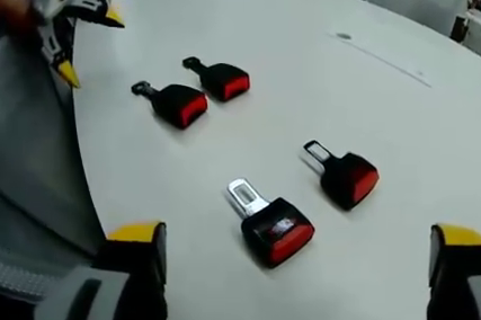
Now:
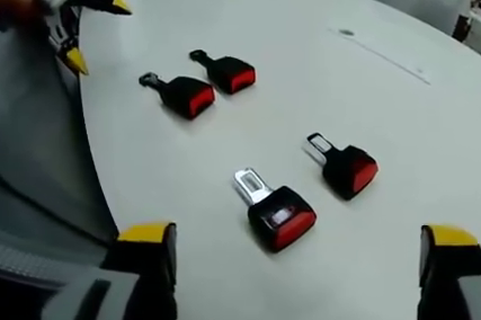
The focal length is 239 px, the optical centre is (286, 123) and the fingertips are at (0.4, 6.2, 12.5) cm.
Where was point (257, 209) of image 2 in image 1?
[251, 222]
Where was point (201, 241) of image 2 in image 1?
[194, 254]
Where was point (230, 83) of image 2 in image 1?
[223, 91]
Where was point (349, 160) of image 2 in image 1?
[349, 168]
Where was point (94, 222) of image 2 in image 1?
[85, 235]
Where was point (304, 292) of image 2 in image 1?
[303, 308]
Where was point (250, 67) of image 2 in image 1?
[244, 73]
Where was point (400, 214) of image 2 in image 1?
[403, 221]
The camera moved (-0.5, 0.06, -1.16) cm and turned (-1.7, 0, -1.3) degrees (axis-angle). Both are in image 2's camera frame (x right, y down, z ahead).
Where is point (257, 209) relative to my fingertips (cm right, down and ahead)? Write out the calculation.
Same point in image 1: (251, 222)
Lens distortion: small
With the camera's turn undone = (251, 222) rotated by (1.7, 0, 1.3) degrees = (249, 213)
Parallax in x = 249 - 257 = -8 px, too small to triangulate
Estimated depth ~ 19.7 cm
Right of the camera ~ -2.6 cm
Down from the camera ~ 7.4 cm
Offset = (right, down, depth) - fingertips = (-2.6, 7.4, 19.7) - (0.4, 6.2, 12.5) = (-3.0, 1.2, 7.2) cm
Between the fingers? no
